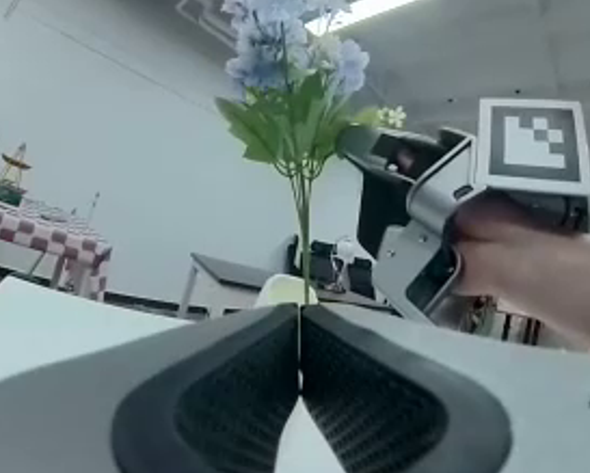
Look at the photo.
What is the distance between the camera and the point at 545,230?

15.3 cm

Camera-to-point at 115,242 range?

284.2 cm

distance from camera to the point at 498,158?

16.1 cm

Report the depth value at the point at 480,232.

17.2 cm

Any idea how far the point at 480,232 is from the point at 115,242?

319.1 cm

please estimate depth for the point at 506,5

224.1 cm

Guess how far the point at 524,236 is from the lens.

15.8 cm

